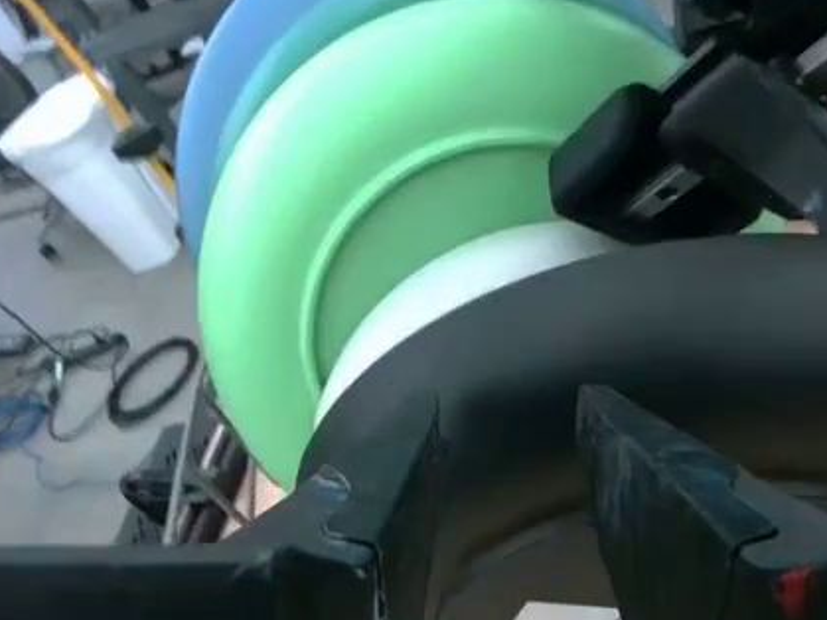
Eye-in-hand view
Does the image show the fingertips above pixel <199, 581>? Yes.
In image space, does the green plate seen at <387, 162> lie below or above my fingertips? Above.
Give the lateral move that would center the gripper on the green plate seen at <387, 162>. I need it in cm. Left 2.9 centimetres.
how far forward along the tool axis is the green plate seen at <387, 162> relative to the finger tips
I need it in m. 0.071 metres.
